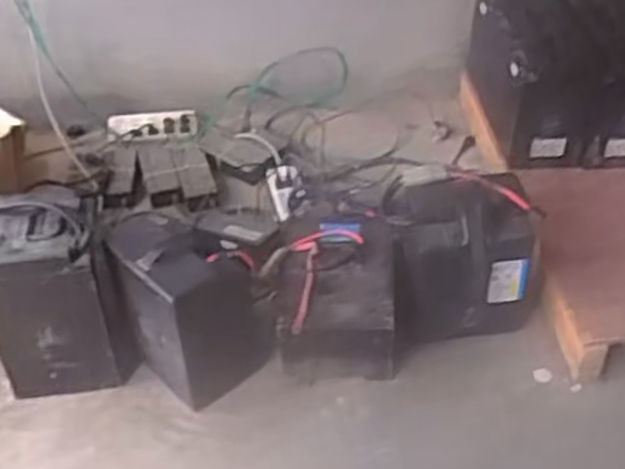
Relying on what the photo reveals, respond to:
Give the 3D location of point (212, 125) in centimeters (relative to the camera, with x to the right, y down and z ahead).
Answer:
(-25.6, -27.9, 224.6)

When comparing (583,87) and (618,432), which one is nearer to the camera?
(618,432)

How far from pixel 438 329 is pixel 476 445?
0.773 ft

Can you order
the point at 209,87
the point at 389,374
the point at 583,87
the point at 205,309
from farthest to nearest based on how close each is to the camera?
the point at 209,87
the point at 583,87
the point at 389,374
the point at 205,309

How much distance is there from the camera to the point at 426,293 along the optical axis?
1.565 m

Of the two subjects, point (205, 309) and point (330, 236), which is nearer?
point (205, 309)

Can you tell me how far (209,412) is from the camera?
157.5 cm

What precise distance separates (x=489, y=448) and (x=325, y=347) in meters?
0.341

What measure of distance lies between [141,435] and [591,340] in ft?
2.728

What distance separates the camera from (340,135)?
7.130ft

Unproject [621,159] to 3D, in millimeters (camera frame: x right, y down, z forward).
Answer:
(702, -170, 1923)

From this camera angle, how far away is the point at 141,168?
2.102 metres

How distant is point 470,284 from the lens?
1.582 m

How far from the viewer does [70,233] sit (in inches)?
57.04

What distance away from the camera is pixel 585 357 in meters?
1.556

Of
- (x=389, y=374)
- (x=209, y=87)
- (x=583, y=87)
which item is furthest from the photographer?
(x=209, y=87)

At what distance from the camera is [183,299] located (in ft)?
4.661

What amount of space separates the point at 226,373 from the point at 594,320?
68.8cm

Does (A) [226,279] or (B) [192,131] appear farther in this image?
(B) [192,131]

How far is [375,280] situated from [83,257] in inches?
20.53

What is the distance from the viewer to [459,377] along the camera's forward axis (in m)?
1.615

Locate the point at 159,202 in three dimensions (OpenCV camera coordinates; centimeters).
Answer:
(-34.6, -7.2, 199.6)

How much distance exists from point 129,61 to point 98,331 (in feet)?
2.539
